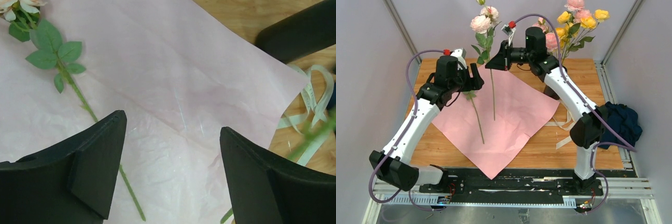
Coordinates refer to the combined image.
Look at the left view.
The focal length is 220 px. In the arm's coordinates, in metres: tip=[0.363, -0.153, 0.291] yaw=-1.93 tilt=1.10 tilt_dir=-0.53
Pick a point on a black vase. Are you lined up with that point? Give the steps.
Black vase: at (321, 22)
Where the gripper would land, going straight down: (123, 139)
Gap right in the picture ~ 0.309 m
Gap up in the picture ~ 0.206 m
Picture right, in the arm's axes = (cos(yaw), sin(yaw)) = (cos(-1.93), sin(-1.93)) = (-0.352, -0.936)
Picture up, in the arm's axes = (-sin(yaw), cos(yaw)) = (0.936, -0.352)
Move = gap right * picture right + gap up * picture up = 0.309 * (-0.352, -0.936) + 0.206 * (0.936, -0.352) = (0.084, -0.362) m
Target = tip + move = (0.363, -0.153) + (0.084, -0.362) = (0.447, -0.515) m
Distance to move = sqrt(0.084**2 + (-0.362)**2) = 0.372 m
Lined up (within 0.02 m)? 0.372 >= 0.02, so no
